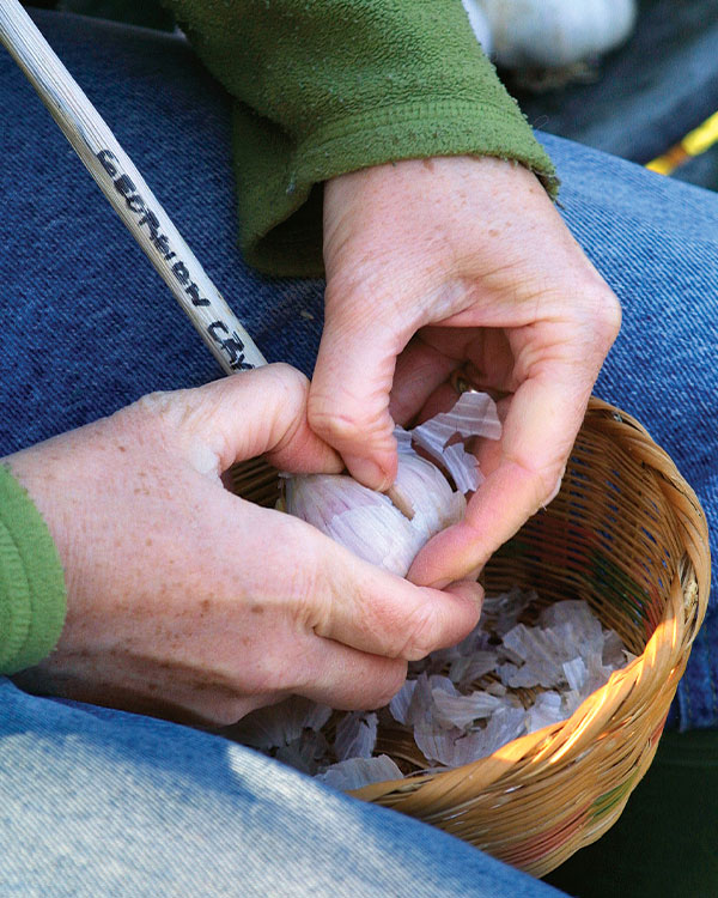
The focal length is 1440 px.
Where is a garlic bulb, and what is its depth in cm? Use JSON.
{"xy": [407, 496], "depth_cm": 48.9}
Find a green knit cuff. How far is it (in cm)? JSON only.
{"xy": [352, 150], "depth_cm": 47.7}
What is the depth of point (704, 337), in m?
0.54
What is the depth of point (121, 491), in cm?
42.3
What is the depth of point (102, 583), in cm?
41.5
